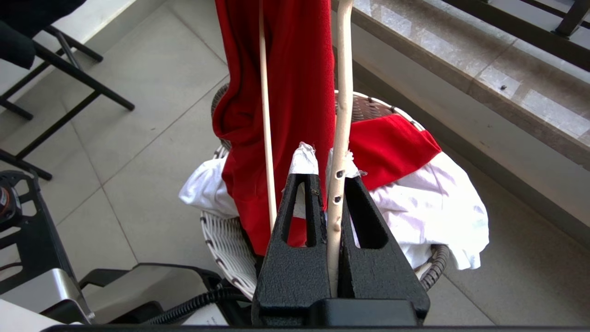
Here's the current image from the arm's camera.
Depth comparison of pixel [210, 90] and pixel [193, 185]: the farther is pixel [210, 90].
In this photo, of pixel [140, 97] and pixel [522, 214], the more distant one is pixel [140, 97].
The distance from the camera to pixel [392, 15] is 59.7 centimeters.
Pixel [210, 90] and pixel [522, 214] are 97.8 centimeters apart.
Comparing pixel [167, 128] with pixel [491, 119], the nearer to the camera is pixel [491, 119].
